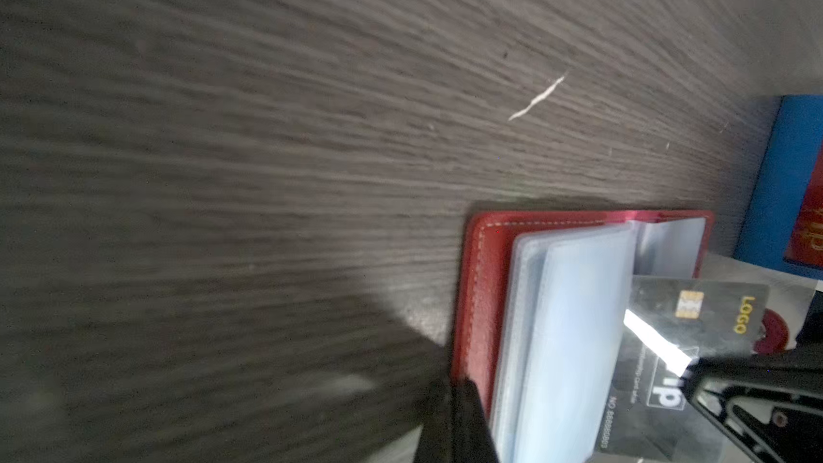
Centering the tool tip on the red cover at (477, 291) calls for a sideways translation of 1 cm to the right.
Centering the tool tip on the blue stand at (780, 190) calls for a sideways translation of 21 cm to the right.
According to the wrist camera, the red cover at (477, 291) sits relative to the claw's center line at 3 cm up.
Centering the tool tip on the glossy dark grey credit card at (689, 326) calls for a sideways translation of 9 cm to the right.
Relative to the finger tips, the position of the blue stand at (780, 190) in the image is higher.
